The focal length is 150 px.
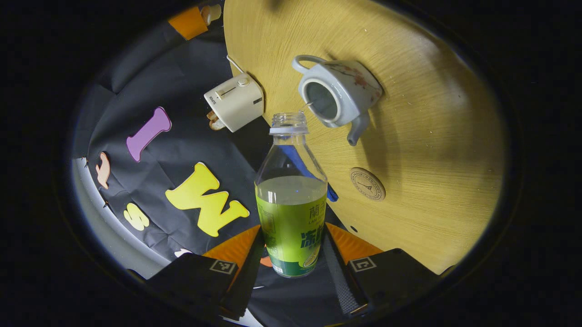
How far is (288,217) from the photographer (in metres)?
0.09

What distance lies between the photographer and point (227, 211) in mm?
599

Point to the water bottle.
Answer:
(291, 200)

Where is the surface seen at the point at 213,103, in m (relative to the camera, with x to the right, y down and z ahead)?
(-0.208, -0.192, 0.314)

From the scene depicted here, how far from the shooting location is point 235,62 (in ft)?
1.17

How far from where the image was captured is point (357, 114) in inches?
3.78

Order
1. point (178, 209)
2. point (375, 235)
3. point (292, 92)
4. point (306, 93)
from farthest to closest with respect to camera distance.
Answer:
point (178, 209) > point (375, 235) > point (292, 92) > point (306, 93)

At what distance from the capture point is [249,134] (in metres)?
0.59

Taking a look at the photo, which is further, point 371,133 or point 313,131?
point 313,131

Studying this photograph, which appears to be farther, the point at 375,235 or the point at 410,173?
the point at 375,235

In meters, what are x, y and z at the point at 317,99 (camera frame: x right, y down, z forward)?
(0.023, -0.068, 0.116)

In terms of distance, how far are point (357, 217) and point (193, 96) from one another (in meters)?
0.86

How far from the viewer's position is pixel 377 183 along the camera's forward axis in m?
0.22

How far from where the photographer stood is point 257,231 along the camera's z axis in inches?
4.68

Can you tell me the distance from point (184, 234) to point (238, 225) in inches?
14.88

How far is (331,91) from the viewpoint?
0.304 ft

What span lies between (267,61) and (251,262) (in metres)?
0.35

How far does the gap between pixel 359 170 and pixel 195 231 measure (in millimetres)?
820
